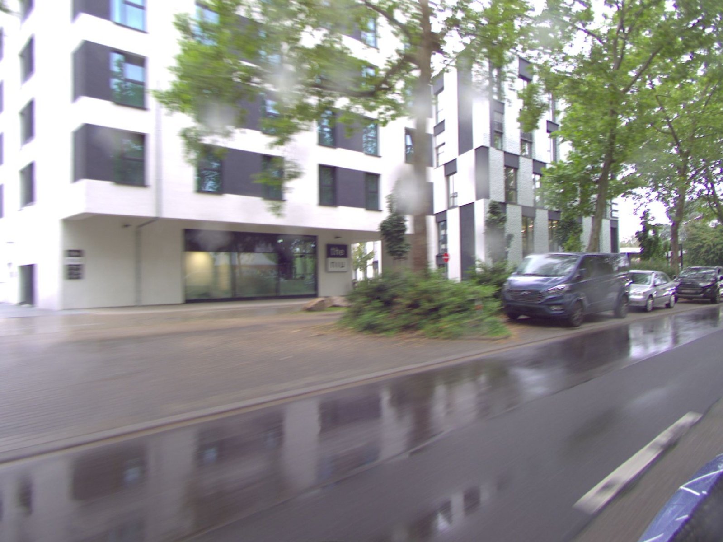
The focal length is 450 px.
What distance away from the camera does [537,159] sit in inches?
1455

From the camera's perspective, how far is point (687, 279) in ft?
69.1

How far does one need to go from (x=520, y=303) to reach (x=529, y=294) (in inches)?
12.7

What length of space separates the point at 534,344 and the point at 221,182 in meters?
15.4

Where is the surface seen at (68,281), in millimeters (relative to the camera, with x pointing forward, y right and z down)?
(18203, -12380, 439)

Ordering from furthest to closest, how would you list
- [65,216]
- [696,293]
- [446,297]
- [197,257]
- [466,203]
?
[197,257] → [466,203] → [696,293] → [65,216] → [446,297]

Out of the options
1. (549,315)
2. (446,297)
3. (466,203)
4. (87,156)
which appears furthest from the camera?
(466,203)

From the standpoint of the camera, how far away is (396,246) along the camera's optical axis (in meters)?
22.6

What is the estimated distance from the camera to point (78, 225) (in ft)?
60.7

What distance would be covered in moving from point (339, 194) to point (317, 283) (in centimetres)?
557

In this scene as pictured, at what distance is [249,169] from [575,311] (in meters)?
14.8

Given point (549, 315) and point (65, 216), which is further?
point (65, 216)

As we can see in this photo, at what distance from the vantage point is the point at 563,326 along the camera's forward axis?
473 inches

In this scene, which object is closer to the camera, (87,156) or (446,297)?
(446,297)

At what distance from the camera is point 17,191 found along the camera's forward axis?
75.3 feet

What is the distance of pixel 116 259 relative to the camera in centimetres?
1944

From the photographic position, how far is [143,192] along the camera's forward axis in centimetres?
1750

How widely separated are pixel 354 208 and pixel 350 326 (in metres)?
14.5

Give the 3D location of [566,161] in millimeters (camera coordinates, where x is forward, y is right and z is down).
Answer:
(21984, 9734, -5022)

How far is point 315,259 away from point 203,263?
47112 mm

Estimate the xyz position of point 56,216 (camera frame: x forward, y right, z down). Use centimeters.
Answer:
(1840, -1304, -224)

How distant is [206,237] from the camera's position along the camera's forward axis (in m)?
22.2

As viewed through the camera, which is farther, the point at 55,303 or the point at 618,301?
the point at 55,303
